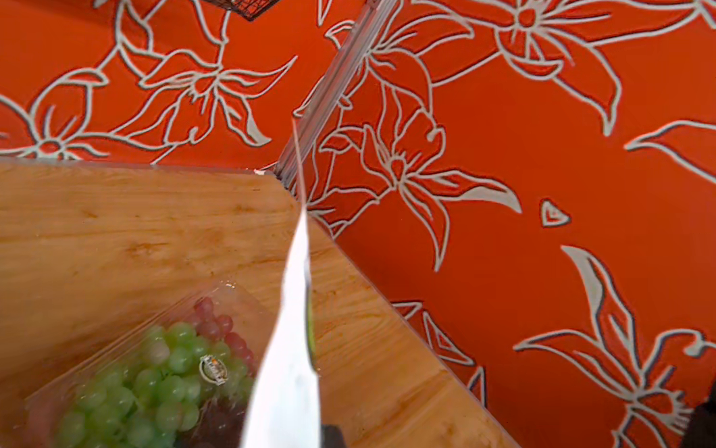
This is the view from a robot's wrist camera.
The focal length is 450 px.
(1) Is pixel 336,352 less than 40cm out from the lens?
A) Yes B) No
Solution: B) No
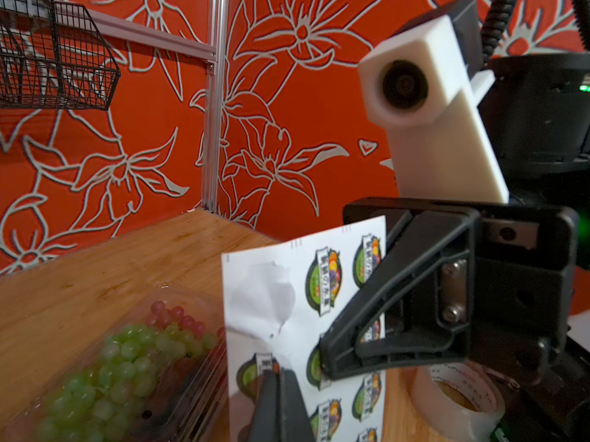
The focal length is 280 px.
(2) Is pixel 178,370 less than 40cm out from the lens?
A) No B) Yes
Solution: B) Yes
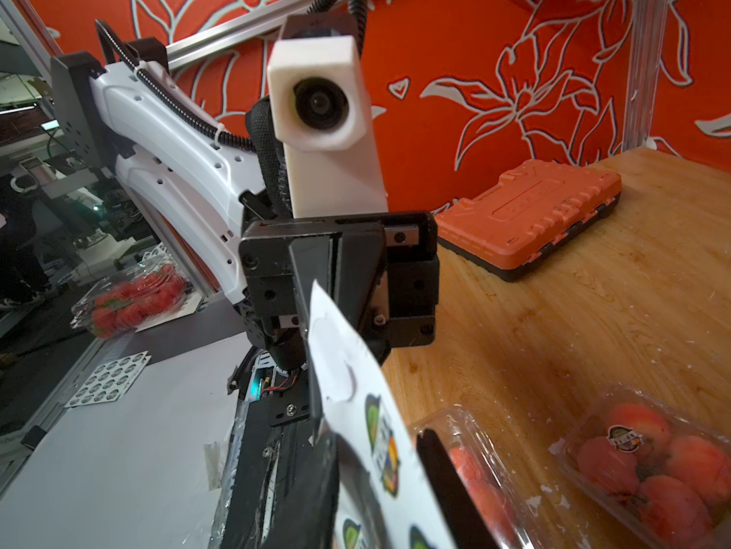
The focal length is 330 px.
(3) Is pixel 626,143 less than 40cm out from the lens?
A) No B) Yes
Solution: A) No
